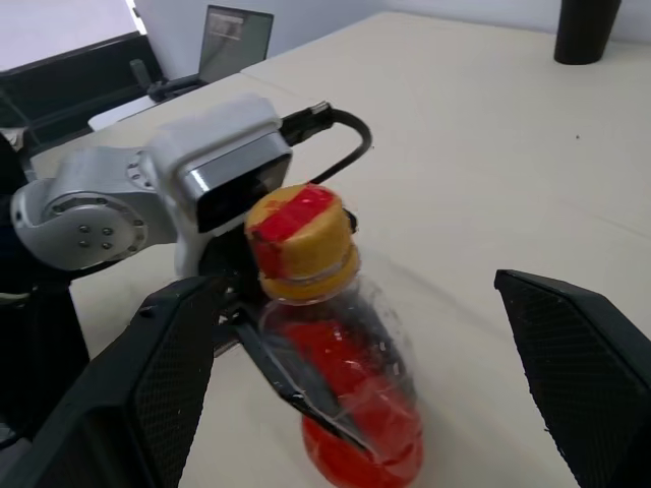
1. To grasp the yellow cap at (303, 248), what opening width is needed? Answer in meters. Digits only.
0.028
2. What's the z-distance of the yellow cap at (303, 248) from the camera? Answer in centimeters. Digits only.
10.9
